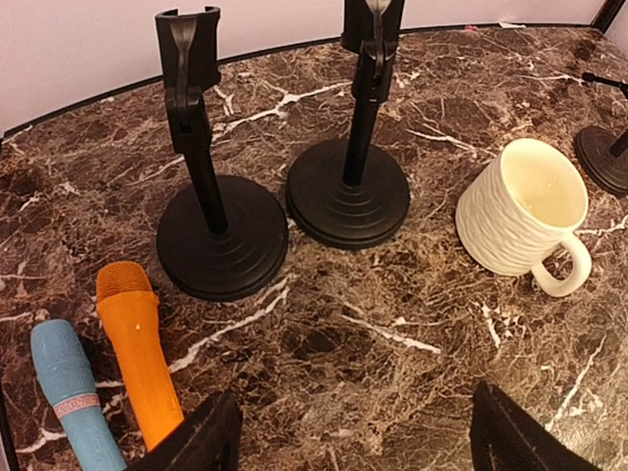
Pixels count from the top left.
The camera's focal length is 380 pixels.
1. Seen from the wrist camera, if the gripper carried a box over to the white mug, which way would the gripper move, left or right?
right
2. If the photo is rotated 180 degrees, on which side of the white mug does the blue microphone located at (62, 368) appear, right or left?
right
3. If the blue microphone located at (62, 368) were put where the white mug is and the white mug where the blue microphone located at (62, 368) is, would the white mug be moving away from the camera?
no
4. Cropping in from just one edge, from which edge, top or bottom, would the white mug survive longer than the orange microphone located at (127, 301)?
bottom
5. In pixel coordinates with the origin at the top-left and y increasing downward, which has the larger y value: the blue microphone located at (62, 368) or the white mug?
the blue microphone
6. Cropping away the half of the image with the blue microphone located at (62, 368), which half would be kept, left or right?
right
